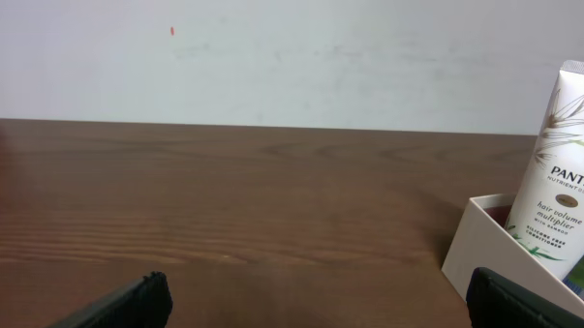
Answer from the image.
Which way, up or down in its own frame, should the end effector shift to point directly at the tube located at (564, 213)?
down
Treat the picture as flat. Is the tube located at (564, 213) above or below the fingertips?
above
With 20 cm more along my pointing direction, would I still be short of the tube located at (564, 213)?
no
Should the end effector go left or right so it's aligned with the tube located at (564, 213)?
right
